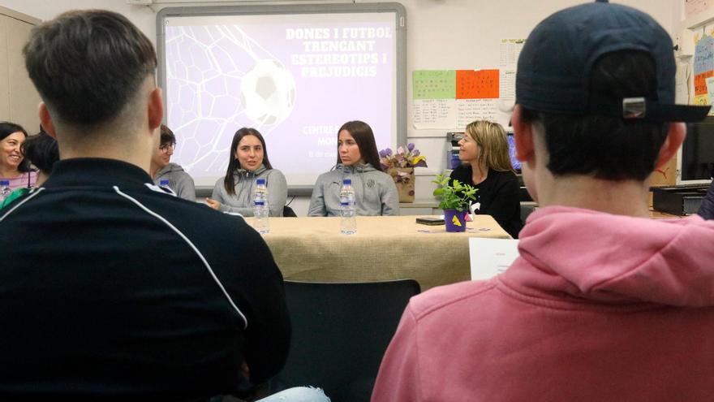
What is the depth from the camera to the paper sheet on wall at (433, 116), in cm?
492.2
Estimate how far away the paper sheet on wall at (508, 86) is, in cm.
486.7
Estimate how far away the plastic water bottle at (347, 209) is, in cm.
271.3
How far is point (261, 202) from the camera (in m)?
2.69
